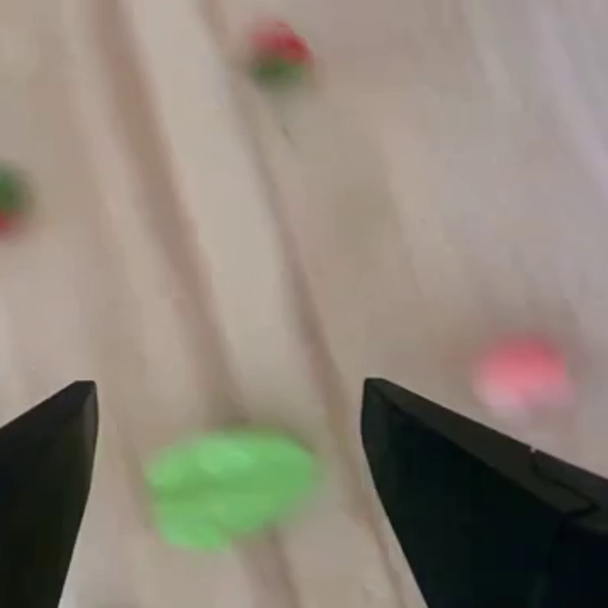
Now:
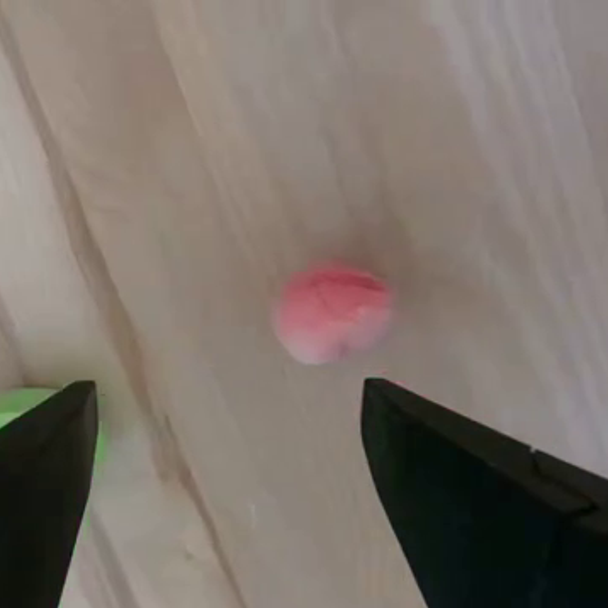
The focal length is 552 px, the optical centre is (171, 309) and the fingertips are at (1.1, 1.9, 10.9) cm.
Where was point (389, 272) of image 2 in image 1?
[567, 353]
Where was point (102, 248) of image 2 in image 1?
[321, 320]
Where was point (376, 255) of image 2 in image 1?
[556, 340]
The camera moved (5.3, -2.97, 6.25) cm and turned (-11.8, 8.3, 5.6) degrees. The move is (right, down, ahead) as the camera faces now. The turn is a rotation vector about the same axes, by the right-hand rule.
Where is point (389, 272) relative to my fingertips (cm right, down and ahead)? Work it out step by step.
In image 1: (567, 353)
Lens distortion: too large to triangulate
Depth ≈ 15.9 cm
Right of the camera = (x - centre x) * depth / focal length = (389 - 171) * 15.9 / 552 = 6.3 cm
Down from the camera = (y - centre y) * depth / focal length = (272 - 309) * 15.9 / 552 = -1.1 cm
From the fingertips = (right, down, depth) - fingertips = (6.3, -1.1, 15.9) - (1.1, 1.9, 10.9) = (5.2, -3.0, 5.0) cm
If I closed now, would that point be between the fingertips? no
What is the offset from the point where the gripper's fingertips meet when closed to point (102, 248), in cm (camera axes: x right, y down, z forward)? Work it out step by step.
In image 1: (321, 320)
Lens distortion: small
Corrected for the turn = (321, 320) rotated by (11.8, -8.3, -5.6) degrees = (235, 196)
Parallax in x = 235 - 102 = 133 px
Pixels from centre = 235 - 171 = 64 px
Depth = (focal length * move right - pixels from centre * move ahead) / parallax = (552 * 5.3 - 64 * 6.25) / 133 = (2925.6 - 400) / 133 = 2525.6 / 133 = 19.0 cm
Right of the camera = (x - centre x) * depth / focal length = (102 - 171) * 19.0 / 552 = -2.4 cm
Down from the camera = (y - centre y) * depth / focal length = (248 - 309) * 19.0 / 552 = -2.1 cm
From the fingertips = (right, down, depth) - fingertips = (-2.4, -2.1, 19.0) - (1.1, 1.9, 10.9) = (-3.5, -4.0, 8.1) cm
If I closed now, would that point be between the fingertips? no
